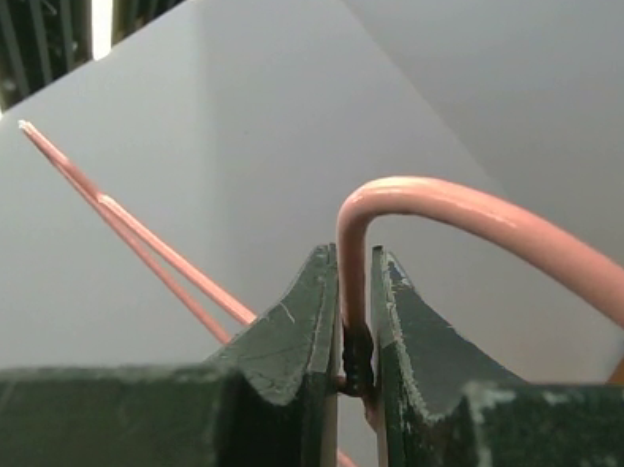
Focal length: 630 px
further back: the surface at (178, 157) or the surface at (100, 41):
surface at (100, 41)
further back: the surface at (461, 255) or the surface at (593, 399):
surface at (461, 255)
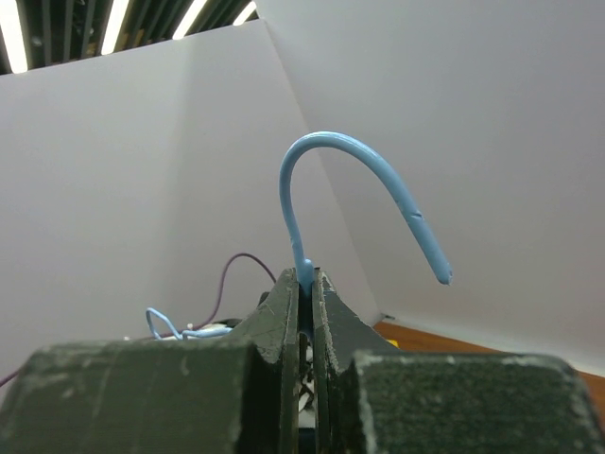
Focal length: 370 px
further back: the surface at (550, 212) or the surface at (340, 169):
surface at (340, 169)
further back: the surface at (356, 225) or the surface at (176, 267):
surface at (356, 225)
